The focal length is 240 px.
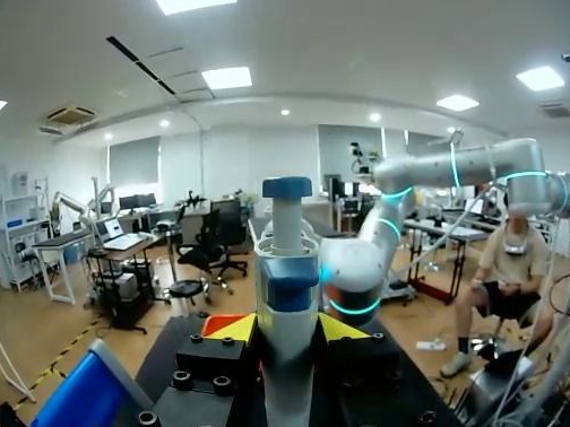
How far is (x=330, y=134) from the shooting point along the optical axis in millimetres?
5333

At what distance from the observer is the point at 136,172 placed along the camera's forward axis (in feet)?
16.216

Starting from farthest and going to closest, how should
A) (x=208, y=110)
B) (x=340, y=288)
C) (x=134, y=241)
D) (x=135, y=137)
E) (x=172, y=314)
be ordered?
(x=135, y=137), (x=208, y=110), (x=172, y=314), (x=134, y=241), (x=340, y=288)

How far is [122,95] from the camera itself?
8.270 ft

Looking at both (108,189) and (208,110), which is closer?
(108,189)

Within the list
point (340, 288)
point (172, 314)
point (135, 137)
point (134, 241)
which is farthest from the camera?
point (135, 137)

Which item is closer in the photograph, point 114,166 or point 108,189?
point 108,189

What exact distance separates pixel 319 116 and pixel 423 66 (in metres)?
2.622

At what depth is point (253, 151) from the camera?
5187 mm

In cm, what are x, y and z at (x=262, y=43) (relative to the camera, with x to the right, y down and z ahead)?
(-22.1, -172.5, 197.5)

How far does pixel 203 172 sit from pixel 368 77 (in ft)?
12.772

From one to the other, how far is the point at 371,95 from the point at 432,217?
86.17 inches

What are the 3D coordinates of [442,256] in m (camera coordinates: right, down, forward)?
(2.607, 0.687, 3.308)

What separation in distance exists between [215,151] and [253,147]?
86.5cm

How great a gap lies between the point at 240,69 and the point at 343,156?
11.646ft

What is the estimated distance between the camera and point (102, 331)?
1.531 m

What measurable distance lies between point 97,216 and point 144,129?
101.79 inches

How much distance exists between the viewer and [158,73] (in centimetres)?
224.1

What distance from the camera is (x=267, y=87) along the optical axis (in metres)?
3.236

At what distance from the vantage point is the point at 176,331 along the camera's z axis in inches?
24.64

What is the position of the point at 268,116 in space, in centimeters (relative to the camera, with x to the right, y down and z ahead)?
(-32.6, -193.9, 453.3)

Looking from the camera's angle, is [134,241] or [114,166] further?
[114,166]

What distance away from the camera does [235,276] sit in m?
3.034
